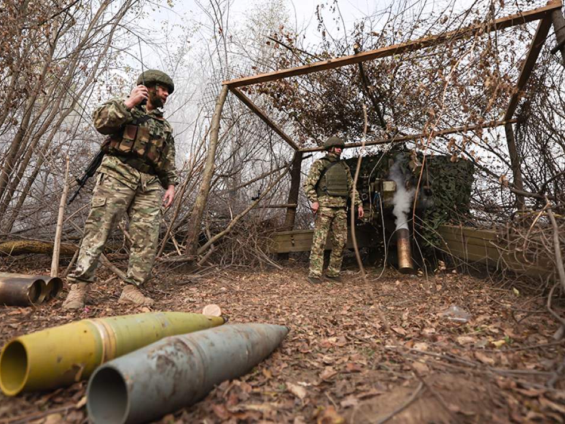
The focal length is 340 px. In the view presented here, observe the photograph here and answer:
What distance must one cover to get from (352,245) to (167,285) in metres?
3.33

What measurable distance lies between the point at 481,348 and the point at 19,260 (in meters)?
5.84

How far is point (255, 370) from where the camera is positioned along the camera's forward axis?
7.03ft

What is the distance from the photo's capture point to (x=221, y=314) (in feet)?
10.6

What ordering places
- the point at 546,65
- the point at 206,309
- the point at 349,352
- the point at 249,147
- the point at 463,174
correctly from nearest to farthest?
the point at 349,352
the point at 206,309
the point at 546,65
the point at 463,174
the point at 249,147

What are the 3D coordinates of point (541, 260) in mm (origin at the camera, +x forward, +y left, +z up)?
(2936, -2282, -423)

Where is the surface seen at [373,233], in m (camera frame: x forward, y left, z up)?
(6.15, -1.67, -0.39)

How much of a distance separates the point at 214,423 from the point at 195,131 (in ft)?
15.7

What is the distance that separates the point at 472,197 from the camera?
5492 millimetres

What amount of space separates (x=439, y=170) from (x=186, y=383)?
5098mm

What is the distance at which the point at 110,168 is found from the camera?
11.5 feet

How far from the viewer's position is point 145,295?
3.85 m

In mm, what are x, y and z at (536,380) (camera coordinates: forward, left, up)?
(1765, -1343, -889)

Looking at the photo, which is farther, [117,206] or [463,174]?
[463,174]

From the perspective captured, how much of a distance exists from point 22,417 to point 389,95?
5.72 meters

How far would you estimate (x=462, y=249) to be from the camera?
14.8 ft

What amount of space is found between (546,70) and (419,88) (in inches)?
69.4

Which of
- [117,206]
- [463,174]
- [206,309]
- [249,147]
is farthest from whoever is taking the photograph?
[249,147]

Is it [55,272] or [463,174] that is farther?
[463,174]

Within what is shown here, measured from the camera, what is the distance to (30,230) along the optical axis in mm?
5516

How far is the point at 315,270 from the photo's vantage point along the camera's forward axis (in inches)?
214

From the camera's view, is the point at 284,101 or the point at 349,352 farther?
the point at 284,101

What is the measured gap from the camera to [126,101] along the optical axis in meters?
3.36
